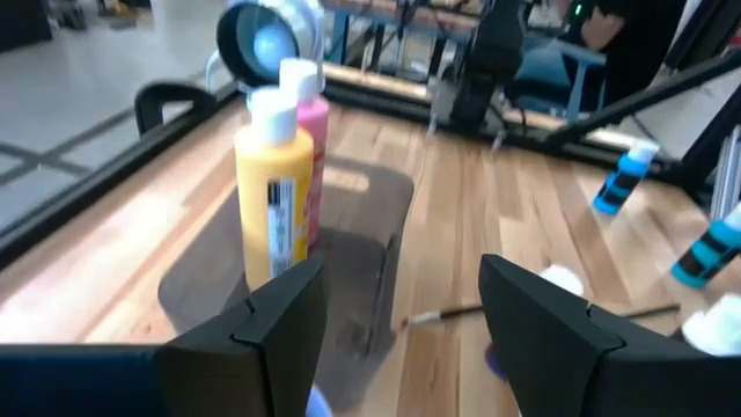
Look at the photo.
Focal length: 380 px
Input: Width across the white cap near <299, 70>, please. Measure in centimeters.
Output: 3 cm
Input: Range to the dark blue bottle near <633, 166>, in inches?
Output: 18 in
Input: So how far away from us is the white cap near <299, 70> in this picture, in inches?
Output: 11 in
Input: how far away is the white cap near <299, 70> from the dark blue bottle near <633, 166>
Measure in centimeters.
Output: 43 cm
